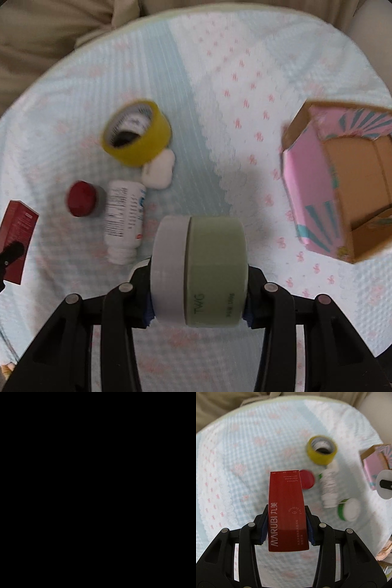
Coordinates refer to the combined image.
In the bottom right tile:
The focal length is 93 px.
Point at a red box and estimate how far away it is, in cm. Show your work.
Pixel: (287, 511)
Edge pixels: (268, 510), (305, 511)
Span in pixels = √((305 − 268)² + (511 − 510)²) = 37 px
True span ≈ 3.7 cm
Distance from the camera = focal length × true span / span in pixels = 93 × 3.7 / 37 = 9.3 cm
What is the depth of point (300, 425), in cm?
32.4
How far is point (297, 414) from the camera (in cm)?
34.0
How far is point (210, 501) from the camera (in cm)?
23.3
